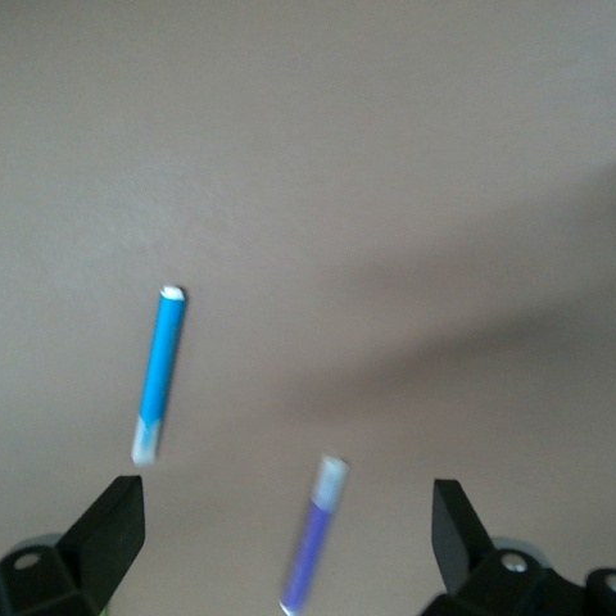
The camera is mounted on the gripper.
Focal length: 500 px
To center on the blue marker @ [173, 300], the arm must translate left.
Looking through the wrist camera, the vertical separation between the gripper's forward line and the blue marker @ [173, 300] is 0.045 meters up.
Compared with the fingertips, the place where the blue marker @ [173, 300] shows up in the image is higher.
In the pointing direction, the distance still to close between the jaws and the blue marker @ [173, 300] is 0.188 meters.
